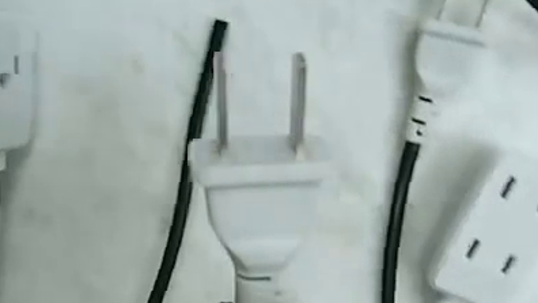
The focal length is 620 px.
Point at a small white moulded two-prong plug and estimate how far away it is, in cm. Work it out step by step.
Position in the image: (451, 49)
Endpoints: (416, 52), (478, 65)
Apparent size = sqrt((478 - 416)^2 + (65 - 52)^2) = 63 px
Actual size: about 2.0 cm
Distance from the camera = focal length * actual size / apparent size = 620 * 2.0 / 63 = 19.7 cm
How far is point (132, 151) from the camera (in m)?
0.225
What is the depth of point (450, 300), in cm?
20.9
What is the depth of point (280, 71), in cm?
20.6
